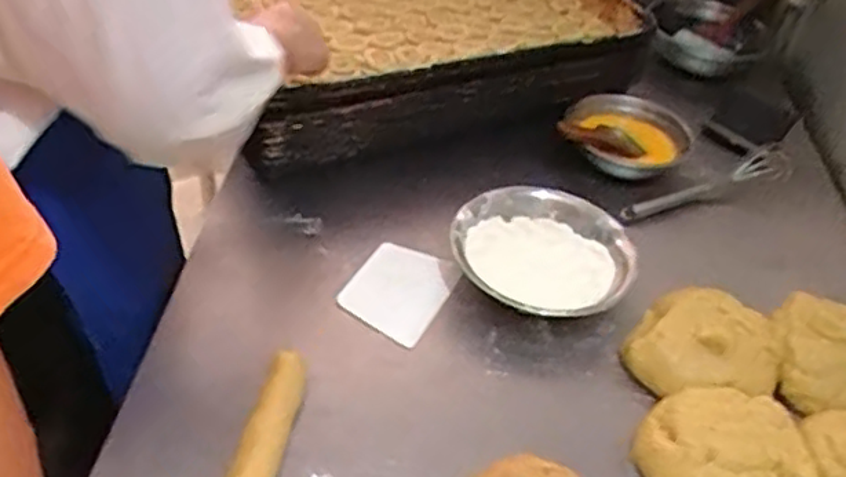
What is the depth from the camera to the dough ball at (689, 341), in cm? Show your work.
Opposite edges: (619, 355), (777, 356)
True size across the view ≈ 15.3 cm
Size in pixels = √((777 − 619)² + (356 − 355)²) = 158 px
Focal length ≈ 790 px
Depth = focal length × true size / size in pixels = 790 × 15.3 / 158 = 76.5 cm
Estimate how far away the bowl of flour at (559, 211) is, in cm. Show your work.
Opposite edges: (452, 251), (636, 251)
True size across the view ≈ 19.8 cm
Size in pixels = 636 − 452 = 184 px
Depth = focal length × true size / size in pixels = 790 × 19.8 / 184 = 85.0 cm
